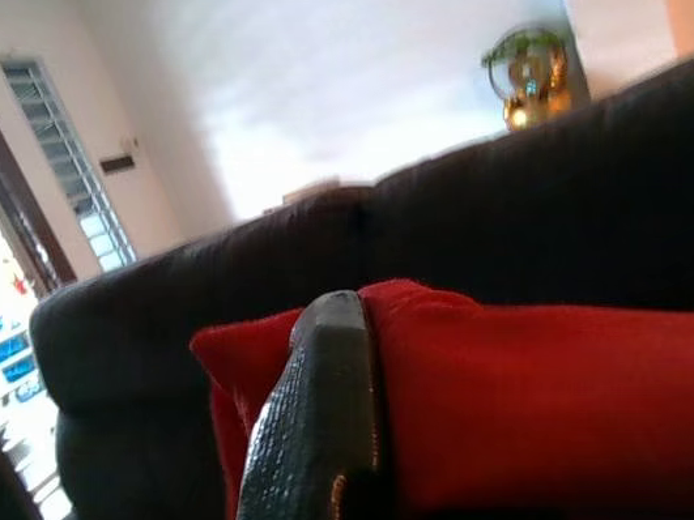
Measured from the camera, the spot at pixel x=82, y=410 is 0.836 m away.
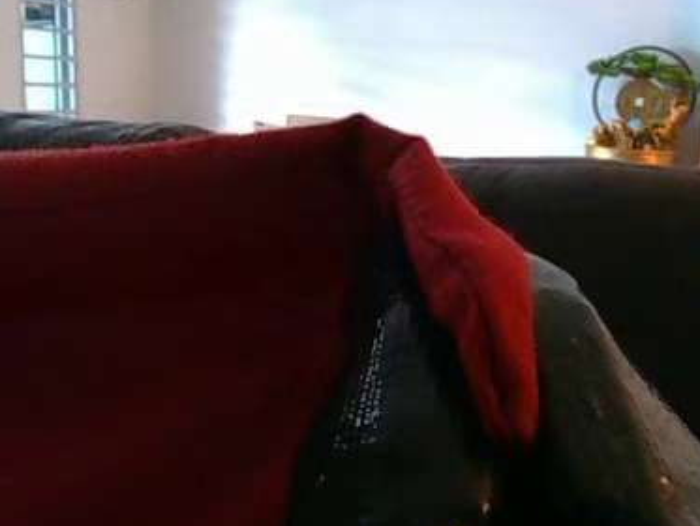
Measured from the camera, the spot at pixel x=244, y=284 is 0.093 m away.
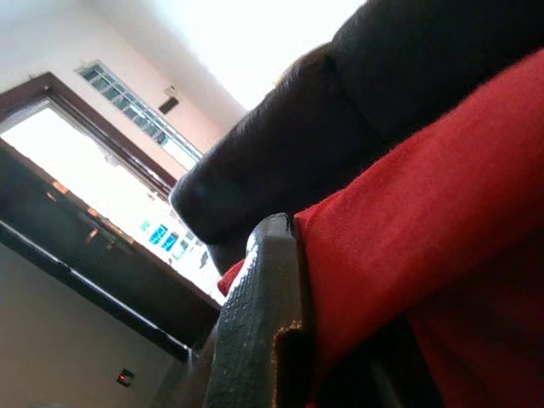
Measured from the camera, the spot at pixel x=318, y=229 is 0.071 m away.
